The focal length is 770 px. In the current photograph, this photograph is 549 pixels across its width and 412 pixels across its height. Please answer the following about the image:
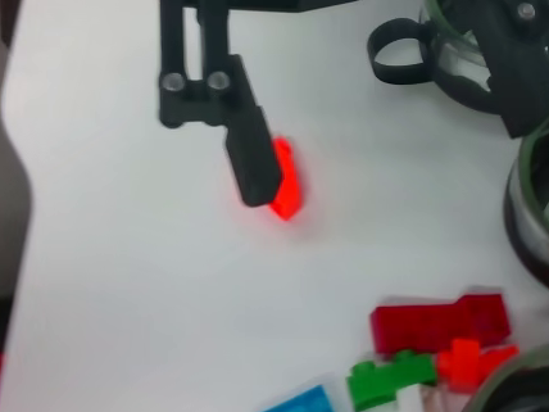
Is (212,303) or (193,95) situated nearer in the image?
(193,95)

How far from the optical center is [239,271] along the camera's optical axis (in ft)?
1.008

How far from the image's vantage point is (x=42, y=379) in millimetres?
296

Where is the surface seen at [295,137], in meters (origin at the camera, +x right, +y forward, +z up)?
(0.009, 0.333, 0.029)

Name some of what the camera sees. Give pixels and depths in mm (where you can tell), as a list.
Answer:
- lone red block (287, 184)
- dark red block (441, 321): 283 mm

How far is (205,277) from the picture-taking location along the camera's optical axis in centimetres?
30.7

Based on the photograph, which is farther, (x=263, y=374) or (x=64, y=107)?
(x=64, y=107)

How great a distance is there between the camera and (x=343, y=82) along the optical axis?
1.126 feet

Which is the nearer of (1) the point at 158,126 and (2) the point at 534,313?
(2) the point at 534,313

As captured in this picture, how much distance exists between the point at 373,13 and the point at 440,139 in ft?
0.241

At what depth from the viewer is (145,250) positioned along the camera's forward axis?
0.315 m

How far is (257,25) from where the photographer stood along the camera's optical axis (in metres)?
0.362

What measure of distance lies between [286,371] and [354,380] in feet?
0.085

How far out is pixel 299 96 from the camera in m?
0.342

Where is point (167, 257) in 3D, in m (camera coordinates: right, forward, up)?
(-0.043, 0.313, -0.020)

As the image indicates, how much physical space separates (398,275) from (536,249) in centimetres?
5.6

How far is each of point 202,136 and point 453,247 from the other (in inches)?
4.59

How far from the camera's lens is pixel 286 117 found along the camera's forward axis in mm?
338
